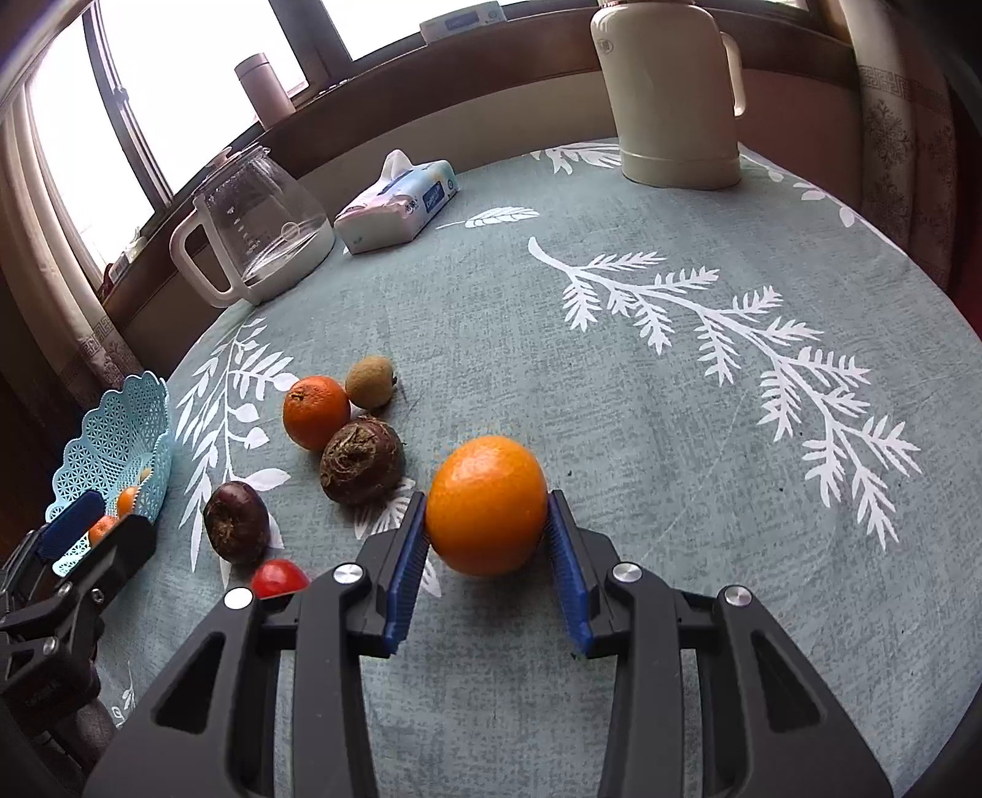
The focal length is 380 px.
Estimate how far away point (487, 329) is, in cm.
20.9
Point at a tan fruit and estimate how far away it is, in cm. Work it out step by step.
Pixel: (370, 382)
Edges: (362, 358), (379, 408)
Span in pixels = sqrt((379 - 362)^2 + (408 - 358)^2) = 53 px
Physical span ≈ 2.8 cm
Distance from the camera = focal length * physical span / span in pixels = 380 * 2.8 / 53 = 20.1 cm
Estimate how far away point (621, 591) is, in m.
0.07
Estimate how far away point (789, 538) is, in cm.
9.0
